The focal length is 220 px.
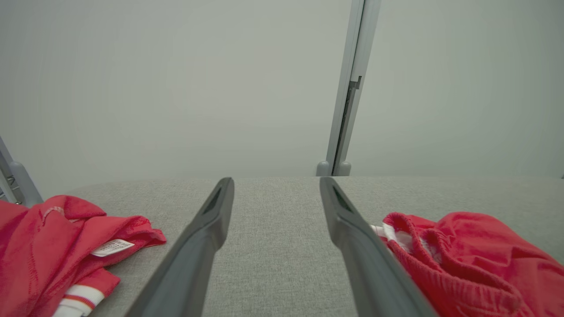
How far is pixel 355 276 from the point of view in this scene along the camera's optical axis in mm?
69

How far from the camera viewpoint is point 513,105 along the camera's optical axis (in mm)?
662

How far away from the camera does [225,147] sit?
656 mm

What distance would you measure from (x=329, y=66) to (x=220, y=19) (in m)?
0.293

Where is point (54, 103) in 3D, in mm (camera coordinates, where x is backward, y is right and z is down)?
(-541, -602, -174)

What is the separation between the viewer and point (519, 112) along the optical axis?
0.676 metres

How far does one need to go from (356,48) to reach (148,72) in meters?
0.542

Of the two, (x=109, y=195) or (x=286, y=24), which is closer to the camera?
(x=109, y=195)

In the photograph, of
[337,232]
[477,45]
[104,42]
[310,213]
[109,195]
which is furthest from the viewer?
[477,45]

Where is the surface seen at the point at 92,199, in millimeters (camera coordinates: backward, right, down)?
(-307, -276, 44)

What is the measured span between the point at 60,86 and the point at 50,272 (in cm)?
61.8

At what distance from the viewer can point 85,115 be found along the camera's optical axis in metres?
0.566

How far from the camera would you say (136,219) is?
0.694 feet

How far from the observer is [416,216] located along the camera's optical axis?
231 mm

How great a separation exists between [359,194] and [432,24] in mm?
540

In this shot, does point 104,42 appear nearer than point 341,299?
No

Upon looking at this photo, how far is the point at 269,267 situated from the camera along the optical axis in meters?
0.207

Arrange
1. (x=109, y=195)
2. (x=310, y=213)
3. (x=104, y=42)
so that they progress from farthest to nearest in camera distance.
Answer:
(x=104, y=42) > (x=109, y=195) > (x=310, y=213)

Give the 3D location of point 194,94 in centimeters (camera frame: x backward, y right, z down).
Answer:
(-57.6, -23.3, -19.9)

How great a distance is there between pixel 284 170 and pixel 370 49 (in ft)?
1.376

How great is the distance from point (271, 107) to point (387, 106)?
1.134 feet

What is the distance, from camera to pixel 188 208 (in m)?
0.285

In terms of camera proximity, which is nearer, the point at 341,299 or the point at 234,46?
the point at 341,299
